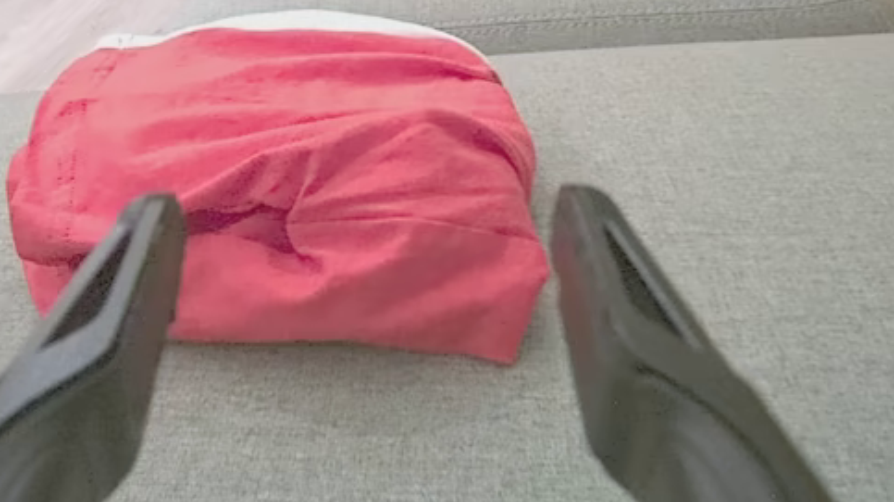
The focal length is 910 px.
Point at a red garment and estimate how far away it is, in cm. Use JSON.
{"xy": [332, 143], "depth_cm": 25.6}
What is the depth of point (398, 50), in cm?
34.9
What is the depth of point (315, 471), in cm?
23.5
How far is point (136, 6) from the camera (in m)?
1.92
